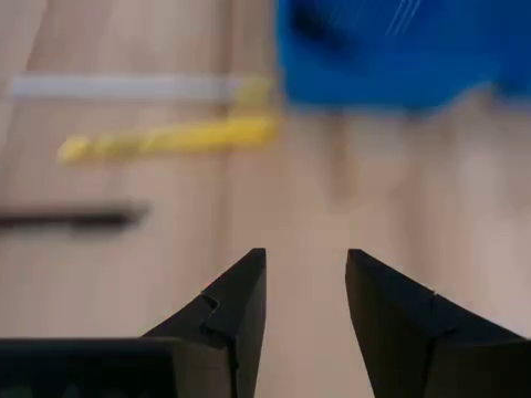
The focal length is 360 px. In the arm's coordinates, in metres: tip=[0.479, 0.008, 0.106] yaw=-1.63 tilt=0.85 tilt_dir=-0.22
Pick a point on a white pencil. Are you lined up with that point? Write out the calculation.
White pencil: at (129, 86)
Going straight down, the gripper lands at: (260, 320)
Offset right in the picture ~ -0.096 m
Offset up in the picture ~ 0.150 m
Picture right, in the arm's axes = (cos(yaw), sin(yaw)) = (cos(-1.63), sin(-1.63)) = (-0.059, -0.998)
Picture up, in the arm's axes = (-sin(yaw), cos(yaw)) = (0.998, -0.059)
Move = offset right * picture right + offset up * picture up = -0.096 * (-0.059, -0.998) + 0.150 * (0.998, -0.059) = (0.155, 0.087) m
Goal = tip + move = (0.479, 0.008) + (0.155, 0.087) = (0.634, 0.095) m
Distance to move = sqrt(0.155**2 + 0.087**2) = 0.178 m
Lined up (within 0.02 m)? 0.178 >= 0.02, so no
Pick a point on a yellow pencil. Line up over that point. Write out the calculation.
Yellow pencil: at (169, 137)
Going straight down, the gripper lands at: (260, 320)
Offset right in the picture ~ -0.064 m
Offset up in the picture ~ 0.110 m
Picture right, in the arm's axes = (cos(yaw), sin(yaw)) = (cos(-1.63), sin(-1.63)) = (-0.059, -0.998)
Picture up, in the arm's axes = (-sin(yaw), cos(yaw)) = (0.998, -0.059)
Move = offset right * picture right + offset up * picture up = -0.064 * (-0.059, -0.998) + 0.110 * (0.998, -0.059) = (0.114, 0.057) m
Goal = tip + move = (0.479, 0.008) + (0.114, 0.057) = (0.593, 0.065) m
Distance to move = sqrt(0.114**2 + 0.057**2) = 0.127 m
Lined up already (within 0.02 m)? 0.127 >= 0.02, so no
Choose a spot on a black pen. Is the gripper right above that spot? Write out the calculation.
Black pen: at (37, 217)
Going straight down, the gripper lands at: (260, 320)
Offset right in the picture ~ -0.130 m
Offset up in the picture ~ 0.051 m
Picture right, in the arm's axes = (cos(yaw), sin(yaw)) = (cos(-1.63), sin(-1.63)) = (-0.059, -0.998)
Picture up, in the arm's axes = (-sin(yaw), cos(yaw)) = (0.998, -0.059)
Move = offset right * picture right + offset up * picture up = -0.130 * (-0.059, -0.998) + 0.051 * (0.998, -0.059) = (0.059, 0.127) m
Goal = tip + move = (0.479, 0.008) + (0.059, 0.127) = (0.538, 0.135) m
Distance to move = sqrt(0.059**2 + 0.127**2) = 0.140 m
Lined up (within 0.02 m)? 0.140 >= 0.02, so no
